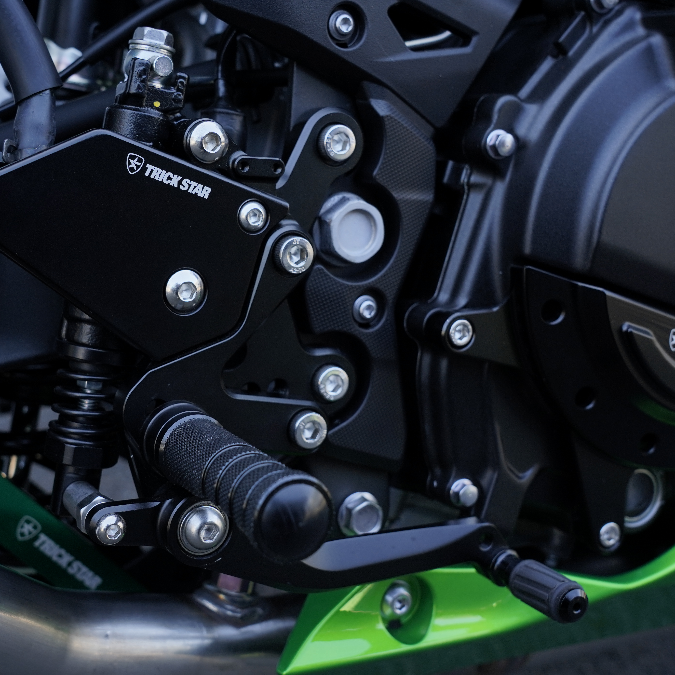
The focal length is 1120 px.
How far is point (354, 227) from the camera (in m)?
0.414
